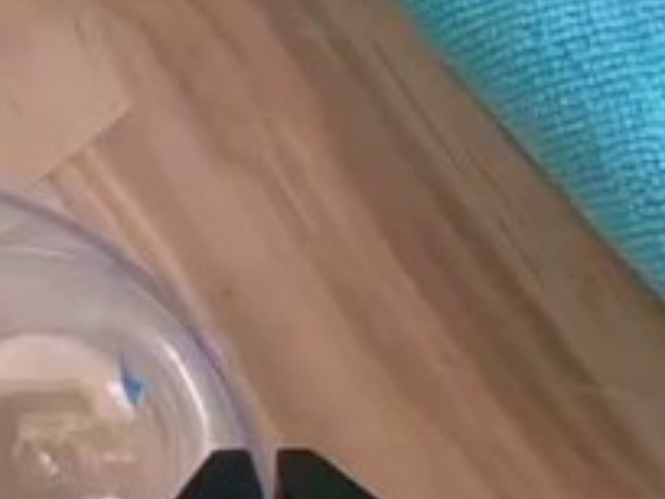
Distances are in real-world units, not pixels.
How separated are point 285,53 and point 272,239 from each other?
3.4 cm

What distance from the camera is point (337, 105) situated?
0.197 meters

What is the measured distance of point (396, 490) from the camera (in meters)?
0.192

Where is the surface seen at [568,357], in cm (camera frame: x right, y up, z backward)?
(4.0, -1.9, -19.2)

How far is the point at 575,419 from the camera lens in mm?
192

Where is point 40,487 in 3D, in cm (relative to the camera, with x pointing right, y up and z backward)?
(-5.0, -4.1, -17.5)

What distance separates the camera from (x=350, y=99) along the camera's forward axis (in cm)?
19.8

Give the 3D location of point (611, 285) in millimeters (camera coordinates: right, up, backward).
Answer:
(47, -7, -193)

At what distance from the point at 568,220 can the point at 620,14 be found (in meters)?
0.038

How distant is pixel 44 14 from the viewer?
20.1cm

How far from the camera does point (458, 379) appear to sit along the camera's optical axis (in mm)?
193

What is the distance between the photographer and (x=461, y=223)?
19.5 cm

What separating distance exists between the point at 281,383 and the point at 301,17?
0.221 ft

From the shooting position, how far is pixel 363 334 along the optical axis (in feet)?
0.637

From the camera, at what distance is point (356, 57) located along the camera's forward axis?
198 mm
